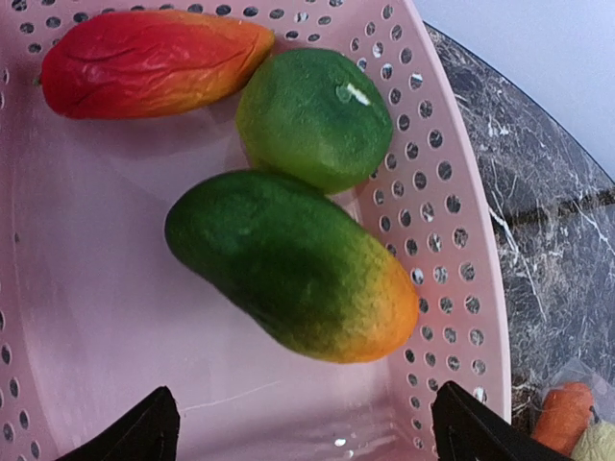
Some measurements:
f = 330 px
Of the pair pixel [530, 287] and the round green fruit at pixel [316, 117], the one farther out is pixel [530, 287].
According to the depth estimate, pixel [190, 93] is 13.3 cm from the camera.
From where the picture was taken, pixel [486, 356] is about 12.1 cm away.
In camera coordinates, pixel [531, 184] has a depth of 29.0 cm.
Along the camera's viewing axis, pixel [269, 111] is 12.8 cm out.
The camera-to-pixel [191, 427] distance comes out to 13.7 cm.
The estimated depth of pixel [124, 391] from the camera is 12.8 cm.
